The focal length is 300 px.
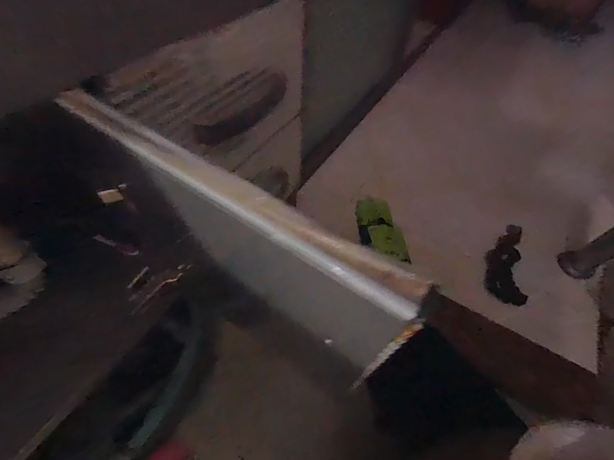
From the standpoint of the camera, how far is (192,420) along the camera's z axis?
22.25 inches

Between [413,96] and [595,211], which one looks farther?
[413,96]

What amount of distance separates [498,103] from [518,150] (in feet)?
0.56

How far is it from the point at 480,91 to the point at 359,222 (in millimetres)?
636

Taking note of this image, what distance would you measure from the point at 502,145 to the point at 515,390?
2.578 ft

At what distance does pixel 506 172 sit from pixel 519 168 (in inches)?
1.74

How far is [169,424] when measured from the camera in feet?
1.74

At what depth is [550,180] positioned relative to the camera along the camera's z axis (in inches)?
38.47

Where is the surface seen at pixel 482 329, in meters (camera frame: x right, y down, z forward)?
(0.444, 0.252, 0.758)

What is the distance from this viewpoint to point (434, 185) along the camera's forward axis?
1109mm

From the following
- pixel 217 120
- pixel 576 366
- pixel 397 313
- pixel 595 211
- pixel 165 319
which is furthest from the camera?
pixel 595 211

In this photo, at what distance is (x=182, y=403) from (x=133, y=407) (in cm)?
9.1

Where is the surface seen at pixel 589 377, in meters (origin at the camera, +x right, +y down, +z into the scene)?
(0.668, 0.349, 0.708)

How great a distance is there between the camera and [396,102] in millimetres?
1157

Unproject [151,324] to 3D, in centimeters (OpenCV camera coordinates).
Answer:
(-28.9, 17.5, 55.7)

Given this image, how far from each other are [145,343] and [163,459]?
0.622 feet

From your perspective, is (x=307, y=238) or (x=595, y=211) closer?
(x=307, y=238)

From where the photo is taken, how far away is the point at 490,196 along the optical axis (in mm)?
1154

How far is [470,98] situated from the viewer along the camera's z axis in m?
1.08

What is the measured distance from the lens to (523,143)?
99.8cm

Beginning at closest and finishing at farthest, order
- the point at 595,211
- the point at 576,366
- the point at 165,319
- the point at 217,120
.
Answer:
the point at 217,120 < the point at 165,319 < the point at 576,366 < the point at 595,211

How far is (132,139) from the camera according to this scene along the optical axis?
0.522 feet
